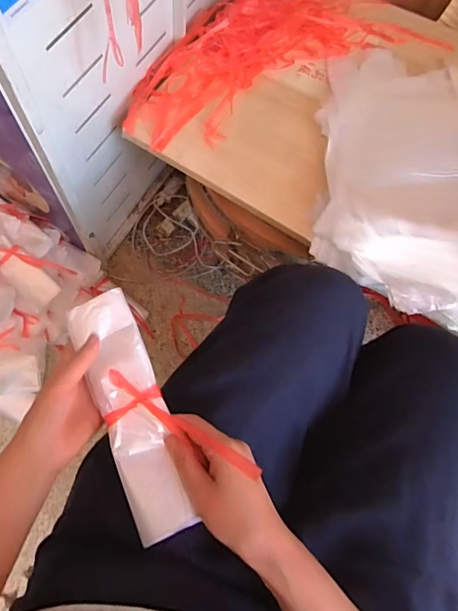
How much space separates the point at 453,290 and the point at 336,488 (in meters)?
0.264

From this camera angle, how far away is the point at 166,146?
0.636 m

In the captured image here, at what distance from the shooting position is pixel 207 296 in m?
1.010

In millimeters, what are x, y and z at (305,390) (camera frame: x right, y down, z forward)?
(75, 83, 509)

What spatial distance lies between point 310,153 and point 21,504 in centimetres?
56.5

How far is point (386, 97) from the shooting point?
0.680 metres

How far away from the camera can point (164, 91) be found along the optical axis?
645 millimetres

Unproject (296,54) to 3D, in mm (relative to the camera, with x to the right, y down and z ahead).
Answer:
(113, -438, 700)

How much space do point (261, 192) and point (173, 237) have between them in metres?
0.425

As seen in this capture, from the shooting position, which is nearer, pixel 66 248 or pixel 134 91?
pixel 134 91

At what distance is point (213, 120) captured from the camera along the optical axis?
640 mm

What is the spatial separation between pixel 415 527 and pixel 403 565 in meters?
0.033

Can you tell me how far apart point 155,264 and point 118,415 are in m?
0.590

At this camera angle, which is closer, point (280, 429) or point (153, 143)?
point (280, 429)

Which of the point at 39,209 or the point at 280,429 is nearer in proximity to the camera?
the point at 280,429

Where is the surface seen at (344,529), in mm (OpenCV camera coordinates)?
(99, 201, 476)

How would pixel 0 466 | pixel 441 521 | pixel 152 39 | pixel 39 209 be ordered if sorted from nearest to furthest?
pixel 0 466 → pixel 441 521 → pixel 152 39 → pixel 39 209

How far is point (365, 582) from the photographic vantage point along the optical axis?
0.463m

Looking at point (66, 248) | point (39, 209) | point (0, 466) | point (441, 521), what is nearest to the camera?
point (0, 466)

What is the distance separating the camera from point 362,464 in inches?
19.24

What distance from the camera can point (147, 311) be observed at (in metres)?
0.955

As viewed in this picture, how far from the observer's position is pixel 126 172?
2.697 ft

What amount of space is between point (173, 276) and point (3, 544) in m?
0.679
